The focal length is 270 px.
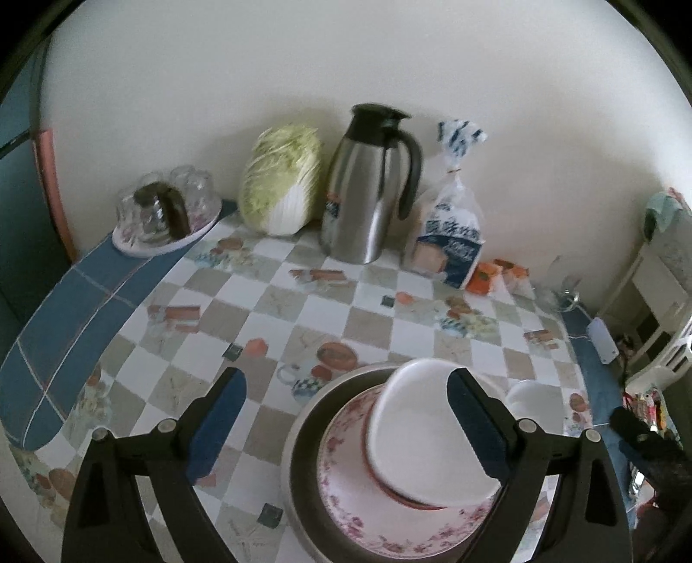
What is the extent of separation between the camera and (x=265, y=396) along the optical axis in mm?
282

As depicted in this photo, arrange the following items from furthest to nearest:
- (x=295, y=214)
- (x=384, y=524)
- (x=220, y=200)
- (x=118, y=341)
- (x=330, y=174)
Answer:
(x=220, y=200), (x=295, y=214), (x=330, y=174), (x=118, y=341), (x=384, y=524)

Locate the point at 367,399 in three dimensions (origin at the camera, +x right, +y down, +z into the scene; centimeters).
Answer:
(2.2, 9.9, 24.5)

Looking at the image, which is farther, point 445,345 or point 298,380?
point 445,345

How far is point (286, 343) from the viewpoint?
338mm

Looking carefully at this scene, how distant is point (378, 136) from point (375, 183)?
77 mm

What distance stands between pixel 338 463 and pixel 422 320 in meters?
0.263

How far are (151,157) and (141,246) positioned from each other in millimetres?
341

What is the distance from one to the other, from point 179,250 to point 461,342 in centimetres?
52.5

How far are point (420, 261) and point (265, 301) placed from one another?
0.279 meters

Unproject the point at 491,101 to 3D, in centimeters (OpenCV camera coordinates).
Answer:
(27.1, -36.3, 33.4)

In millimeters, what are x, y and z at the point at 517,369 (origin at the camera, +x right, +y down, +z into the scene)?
(283, 117, 359)

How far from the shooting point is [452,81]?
1.084 ft

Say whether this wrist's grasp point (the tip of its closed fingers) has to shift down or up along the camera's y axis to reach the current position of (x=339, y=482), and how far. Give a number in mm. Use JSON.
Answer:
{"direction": "down", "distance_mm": 125}

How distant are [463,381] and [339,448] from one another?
0.164 meters

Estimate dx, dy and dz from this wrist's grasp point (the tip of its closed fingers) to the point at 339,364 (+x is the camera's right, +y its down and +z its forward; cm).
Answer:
(-0.6, 4.9, 20.0)

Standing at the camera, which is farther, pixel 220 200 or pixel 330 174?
pixel 220 200

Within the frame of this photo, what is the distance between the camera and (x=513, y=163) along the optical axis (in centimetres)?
39.9

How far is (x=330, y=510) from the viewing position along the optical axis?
0.157m

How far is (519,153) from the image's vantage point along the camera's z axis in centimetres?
38.2

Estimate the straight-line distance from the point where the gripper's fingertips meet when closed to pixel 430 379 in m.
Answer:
0.099

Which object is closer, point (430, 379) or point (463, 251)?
point (430, 379)

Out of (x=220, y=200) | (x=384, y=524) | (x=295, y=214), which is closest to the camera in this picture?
(x=384, y=524)

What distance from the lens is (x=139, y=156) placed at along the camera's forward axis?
51.8 centimetres

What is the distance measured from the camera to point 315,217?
509mm

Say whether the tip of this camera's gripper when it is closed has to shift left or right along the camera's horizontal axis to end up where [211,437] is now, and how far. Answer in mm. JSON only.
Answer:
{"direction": "left", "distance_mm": 44}

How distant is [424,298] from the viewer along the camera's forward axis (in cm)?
44.2
